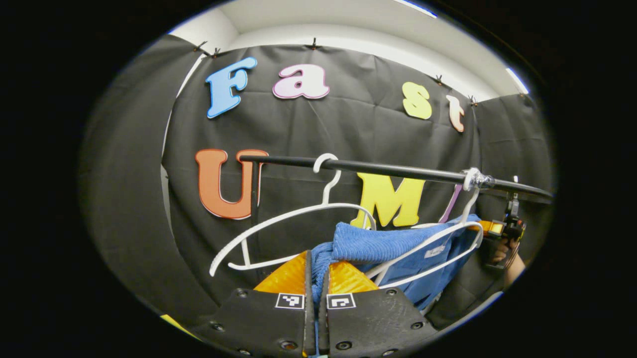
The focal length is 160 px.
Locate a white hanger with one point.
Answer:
[426,242]

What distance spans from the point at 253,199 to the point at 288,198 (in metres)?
0.210

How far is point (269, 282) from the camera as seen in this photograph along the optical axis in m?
0.077

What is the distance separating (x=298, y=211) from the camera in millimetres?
209

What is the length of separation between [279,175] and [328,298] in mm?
499

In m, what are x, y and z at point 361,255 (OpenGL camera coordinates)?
(0.036, -0.069, -0.114)

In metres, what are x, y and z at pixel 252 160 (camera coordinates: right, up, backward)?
(-0.140, 0.052, -0.317)

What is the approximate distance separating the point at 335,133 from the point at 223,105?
452 millimetres

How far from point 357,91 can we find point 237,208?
687mm

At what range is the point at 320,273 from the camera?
3.77 inches

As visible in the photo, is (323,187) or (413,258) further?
(323,187)

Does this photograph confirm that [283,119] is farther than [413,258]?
Yes

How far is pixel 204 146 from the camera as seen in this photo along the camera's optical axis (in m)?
0.481

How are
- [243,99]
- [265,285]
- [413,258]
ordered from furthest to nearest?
1. [243,99]
2. [413,258]
3. [265,285]

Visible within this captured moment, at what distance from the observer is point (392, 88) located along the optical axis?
0.525 m

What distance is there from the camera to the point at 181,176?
0.461 metres

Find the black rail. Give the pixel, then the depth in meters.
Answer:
(398,171), 0.189 meters

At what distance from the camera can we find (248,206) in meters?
0.518

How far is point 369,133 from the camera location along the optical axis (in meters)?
0.546
